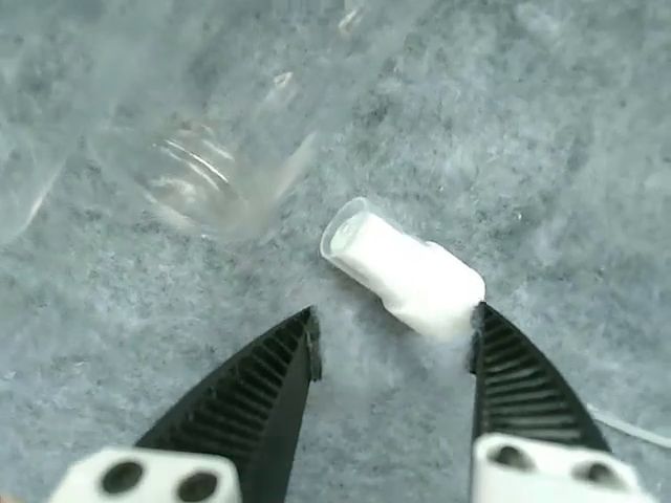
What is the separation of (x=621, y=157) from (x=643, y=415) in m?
0.090

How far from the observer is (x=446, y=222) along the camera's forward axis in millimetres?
133

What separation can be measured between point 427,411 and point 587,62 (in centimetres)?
11.1

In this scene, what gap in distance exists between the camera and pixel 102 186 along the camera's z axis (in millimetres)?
126

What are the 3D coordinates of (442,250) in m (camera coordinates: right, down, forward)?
(0.030, 0.000, 0.130)

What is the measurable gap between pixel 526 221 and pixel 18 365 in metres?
0.156

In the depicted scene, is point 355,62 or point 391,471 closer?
point 355,62

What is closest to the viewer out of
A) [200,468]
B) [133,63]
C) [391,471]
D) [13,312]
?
[200,468]

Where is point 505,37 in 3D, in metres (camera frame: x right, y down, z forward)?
(0.042, -0.053, 0.117)

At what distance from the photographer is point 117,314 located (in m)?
0.138

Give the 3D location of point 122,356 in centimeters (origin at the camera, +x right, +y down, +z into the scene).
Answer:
(-6.4, 3.2, 14.3)

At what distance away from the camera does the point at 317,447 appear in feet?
0.521

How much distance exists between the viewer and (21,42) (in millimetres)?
113

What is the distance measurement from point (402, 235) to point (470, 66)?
0.046m

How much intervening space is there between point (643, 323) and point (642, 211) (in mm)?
37

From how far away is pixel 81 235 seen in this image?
0.427ft

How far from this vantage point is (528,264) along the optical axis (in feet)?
0.453

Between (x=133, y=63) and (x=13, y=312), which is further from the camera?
(x=13, y=312)

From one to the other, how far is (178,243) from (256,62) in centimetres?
5.3

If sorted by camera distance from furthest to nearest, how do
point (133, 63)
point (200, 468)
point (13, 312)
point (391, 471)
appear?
point (391, 471), point (13, 312), point (133, 63), point (200, 468)

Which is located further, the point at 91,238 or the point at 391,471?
the point at 391,471

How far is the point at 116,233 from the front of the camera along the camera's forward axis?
0.428 ft

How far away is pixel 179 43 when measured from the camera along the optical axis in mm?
115
